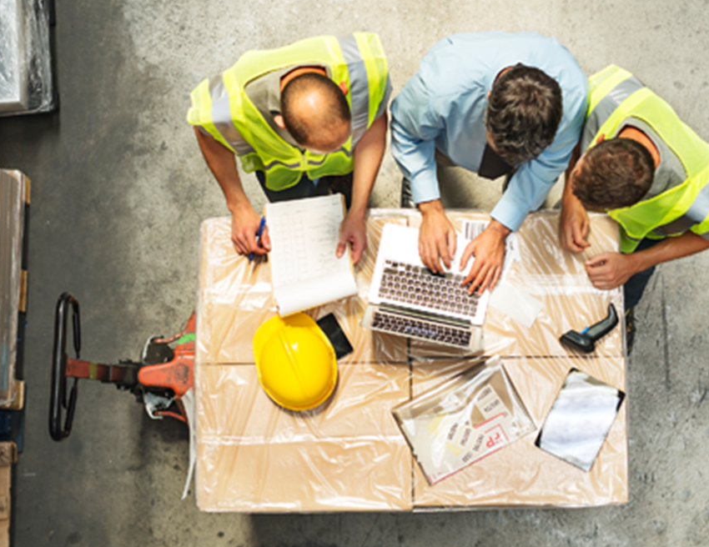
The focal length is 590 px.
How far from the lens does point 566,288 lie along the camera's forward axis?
2.25 m

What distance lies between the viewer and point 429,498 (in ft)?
7.07

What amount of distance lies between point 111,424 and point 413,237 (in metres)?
2.05

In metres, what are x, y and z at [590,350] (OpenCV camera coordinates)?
(0.90, 0.29, 2.19)

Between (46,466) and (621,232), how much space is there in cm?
310

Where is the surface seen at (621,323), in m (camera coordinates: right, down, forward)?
(1.02, 0.19, 2.21)

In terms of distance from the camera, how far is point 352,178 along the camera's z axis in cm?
267

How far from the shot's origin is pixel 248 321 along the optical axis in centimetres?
230

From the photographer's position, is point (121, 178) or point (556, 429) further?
point (121, 178)

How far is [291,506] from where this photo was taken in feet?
7.17

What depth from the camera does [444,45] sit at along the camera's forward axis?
2.09 meters

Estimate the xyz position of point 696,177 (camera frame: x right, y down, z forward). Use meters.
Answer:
(1.12, -0.32, 1.92)

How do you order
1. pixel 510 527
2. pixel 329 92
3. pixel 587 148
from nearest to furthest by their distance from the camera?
pixel 329 92
pixel 587 148
pixel 510 527

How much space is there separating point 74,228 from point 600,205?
2758mm

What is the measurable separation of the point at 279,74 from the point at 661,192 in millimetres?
1317

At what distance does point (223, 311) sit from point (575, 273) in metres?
1.37

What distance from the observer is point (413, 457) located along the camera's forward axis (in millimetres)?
2176

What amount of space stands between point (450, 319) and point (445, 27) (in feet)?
6.38

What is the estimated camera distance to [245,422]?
2.24 m

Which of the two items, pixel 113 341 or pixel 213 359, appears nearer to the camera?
pixel 213 359

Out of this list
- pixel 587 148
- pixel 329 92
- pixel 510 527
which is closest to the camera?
pixel 329 92

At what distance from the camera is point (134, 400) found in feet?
10.5

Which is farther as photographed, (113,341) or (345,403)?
(113,341)
